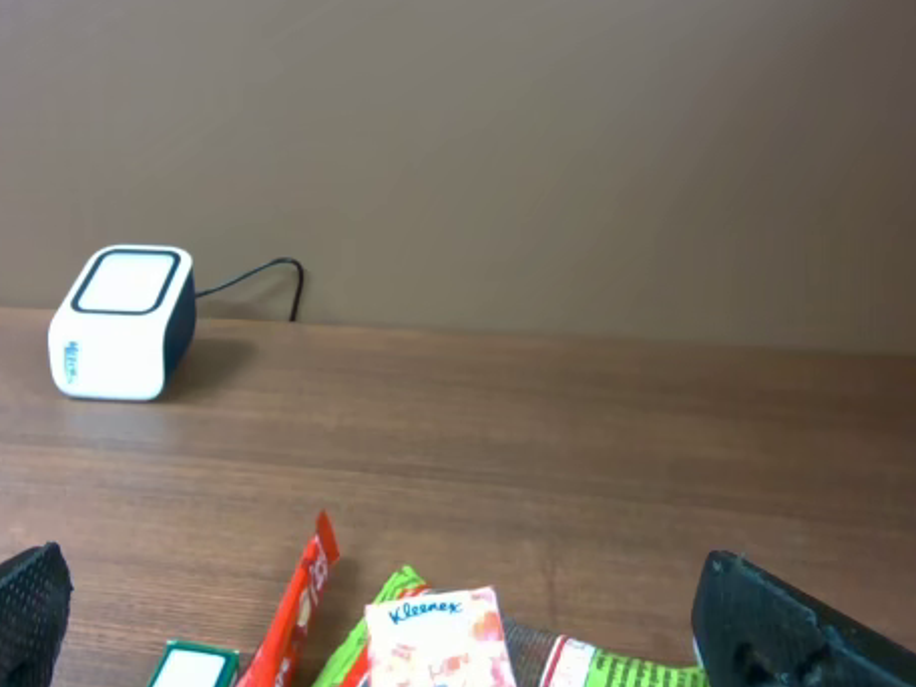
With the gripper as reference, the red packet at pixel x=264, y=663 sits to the left.
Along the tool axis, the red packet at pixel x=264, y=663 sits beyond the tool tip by 11 centimetres.
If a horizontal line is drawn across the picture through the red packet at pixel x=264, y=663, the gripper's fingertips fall above it.
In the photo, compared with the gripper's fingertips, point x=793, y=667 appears lower.
